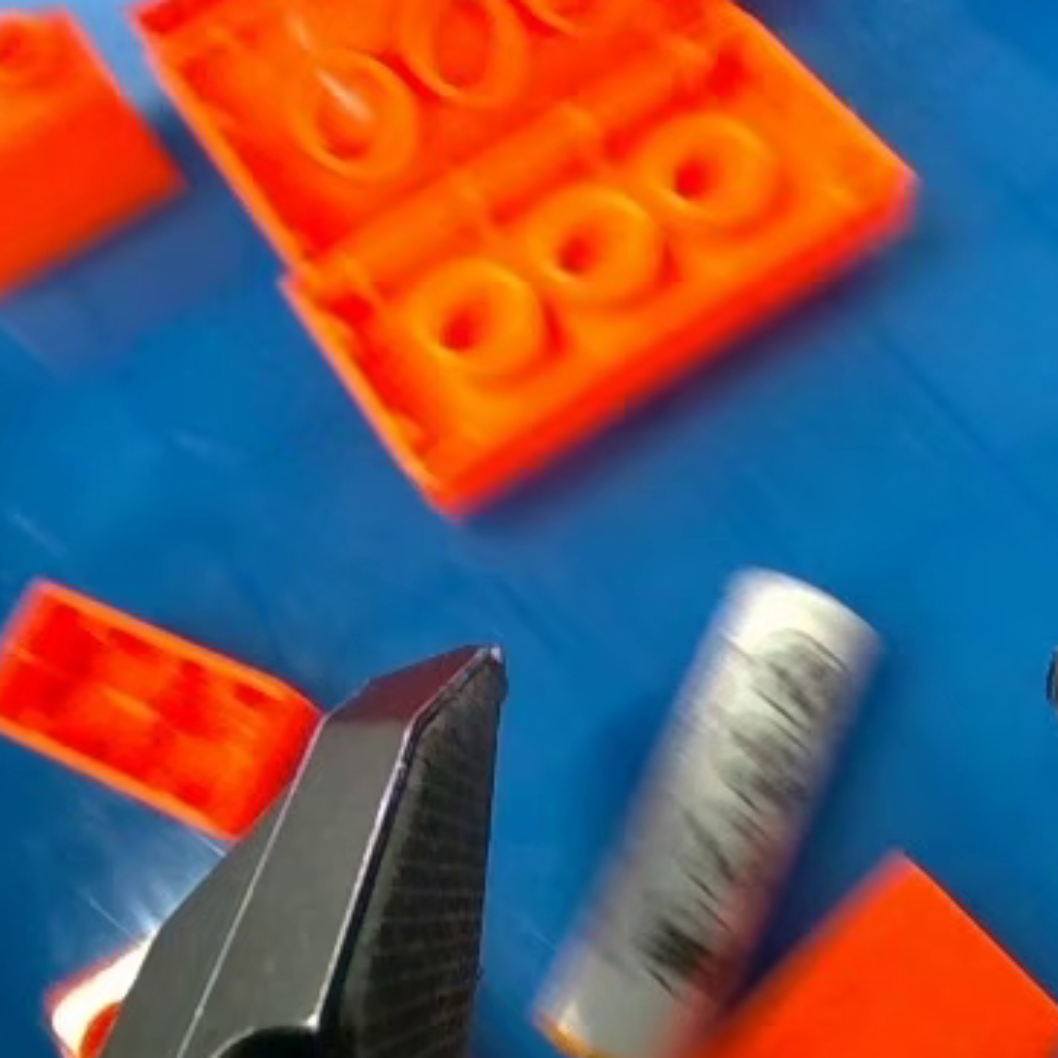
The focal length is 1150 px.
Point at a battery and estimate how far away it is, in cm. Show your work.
Position in the image: (667, 928)
Opposite edges: (636, 800), (784, 868)
Size in the image = √((784 - 636)² + (868 - 800)²) = 163 px
Actual size ≈ 1.6 cm
Depth = focal length · actual size / size in the image = 1150 · 1.6 / 163 = 11.3 cm
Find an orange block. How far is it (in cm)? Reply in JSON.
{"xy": [7, 158], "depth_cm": 14.8}
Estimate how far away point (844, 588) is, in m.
0.128
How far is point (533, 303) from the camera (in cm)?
12.8
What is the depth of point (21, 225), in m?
0.157
